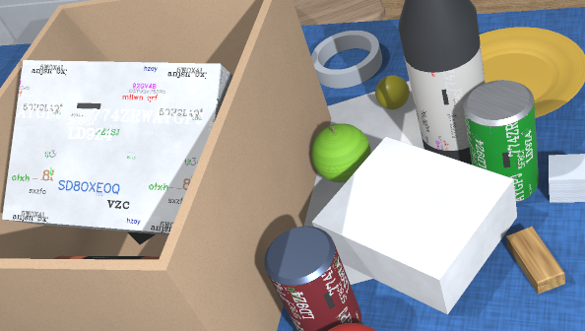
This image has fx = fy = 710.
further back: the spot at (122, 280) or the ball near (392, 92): the ball near (392, 92)
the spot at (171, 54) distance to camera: 90.0 cm
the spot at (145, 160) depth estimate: 67.6 cm
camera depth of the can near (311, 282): 61.3 cm
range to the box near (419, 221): 69.8 cm
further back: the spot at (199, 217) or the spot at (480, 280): the spot at (480, 280)
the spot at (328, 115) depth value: 92.5 cm
